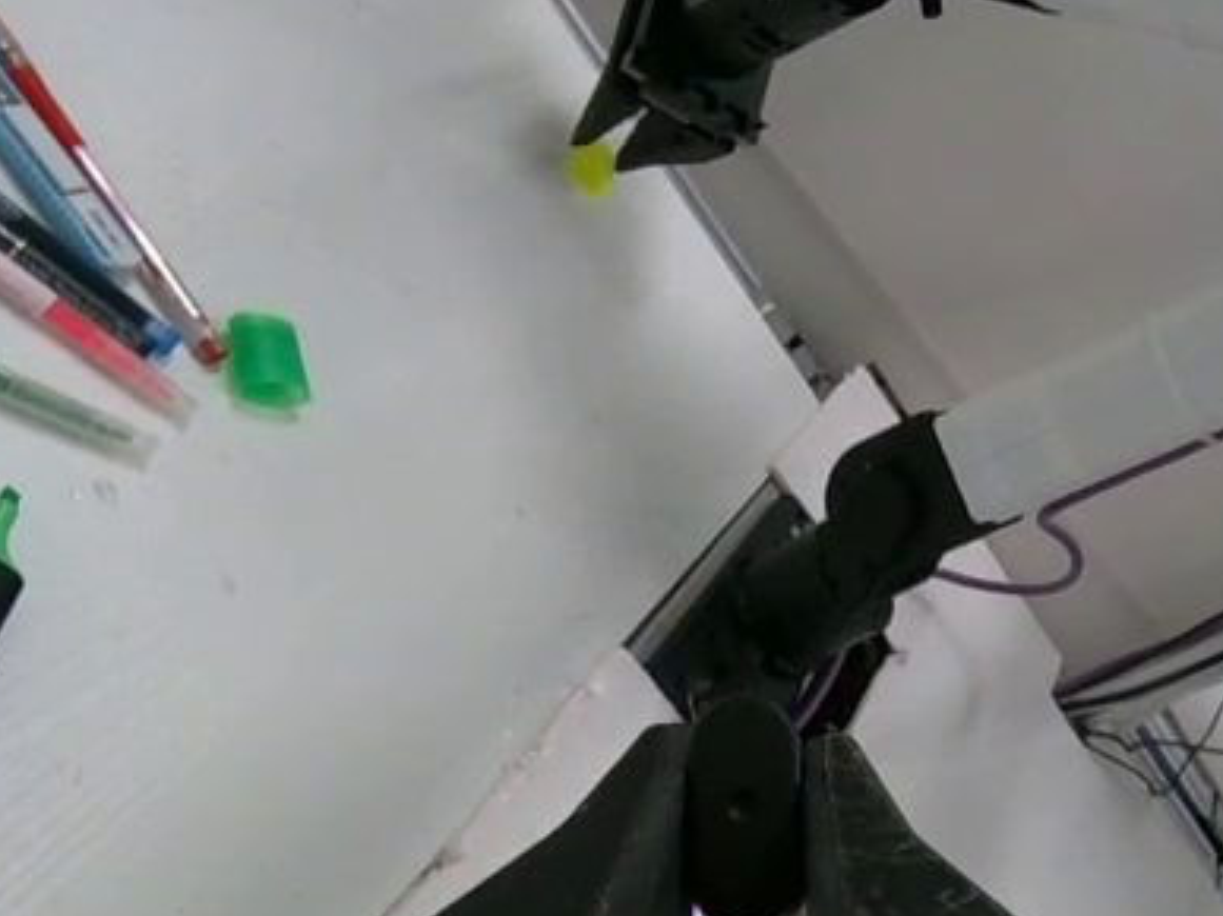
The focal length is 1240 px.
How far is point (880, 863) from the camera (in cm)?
9.9
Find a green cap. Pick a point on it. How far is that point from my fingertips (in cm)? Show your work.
Where the fingertips would meet: at (749, 752), depth ~ 14.9 cm
Green cap: at (267, 364), depth ~ 44.8 cm
Ahead = object depth - fingertip depth = 44.8 - 14.9 = 29.9 cm
Right of the fingertips ~ -18.8 cm
Down from the fingertips ~ -10.8 cm
Straight-line distance = sqrt(ahead**2 + right**2 + down**2) = sqrt(29.9**2 + (-18.8)**2 + (-10.8)**2) = 36.9 cm
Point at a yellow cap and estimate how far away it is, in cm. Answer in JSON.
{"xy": [589, 165], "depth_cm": 68.4}
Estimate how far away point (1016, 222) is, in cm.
82.4
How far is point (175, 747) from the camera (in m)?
0.376
